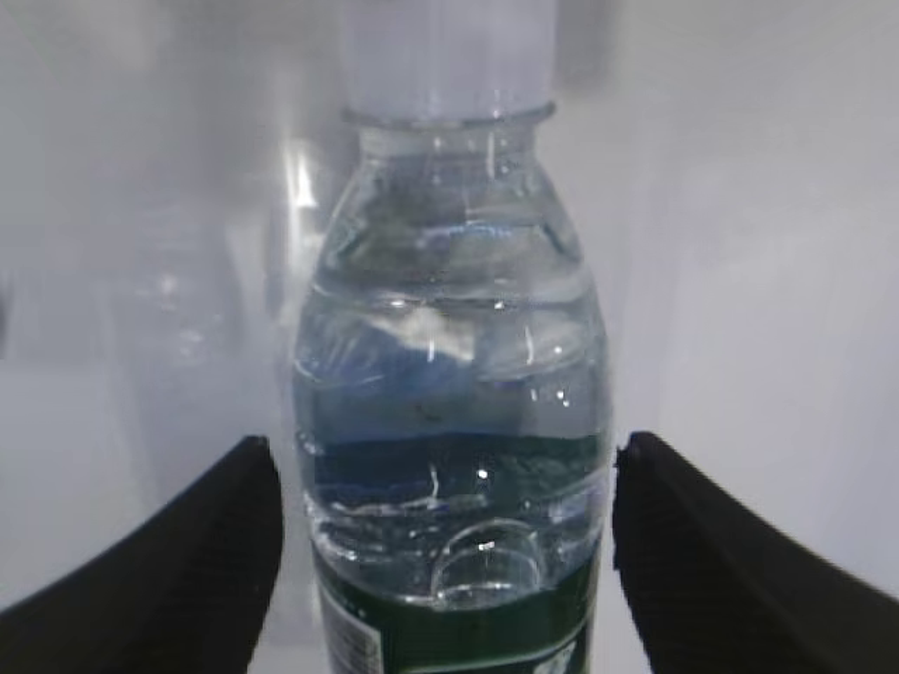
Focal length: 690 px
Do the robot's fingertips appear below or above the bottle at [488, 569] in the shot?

above

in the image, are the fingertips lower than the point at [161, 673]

no

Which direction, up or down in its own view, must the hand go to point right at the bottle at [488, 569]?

down

